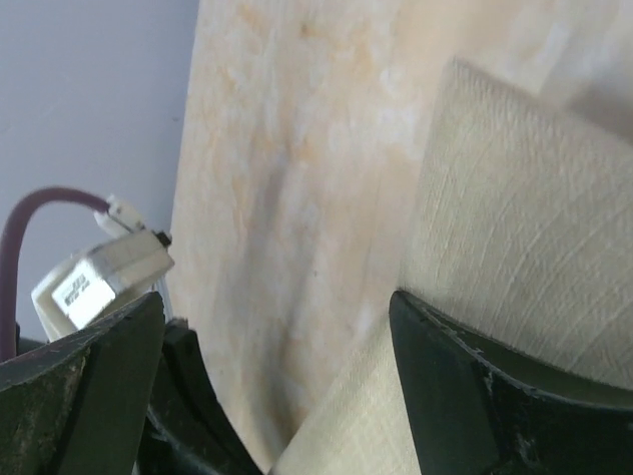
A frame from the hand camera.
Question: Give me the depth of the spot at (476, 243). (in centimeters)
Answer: ~12.3 cm

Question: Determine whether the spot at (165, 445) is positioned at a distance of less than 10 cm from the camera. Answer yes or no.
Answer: no

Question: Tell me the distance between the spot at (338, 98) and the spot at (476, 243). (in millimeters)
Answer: ~97 mm

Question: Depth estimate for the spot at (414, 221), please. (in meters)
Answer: ~0.144 m

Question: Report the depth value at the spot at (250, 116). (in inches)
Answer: ~11.2 in

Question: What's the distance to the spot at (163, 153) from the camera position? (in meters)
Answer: ~0.532 m

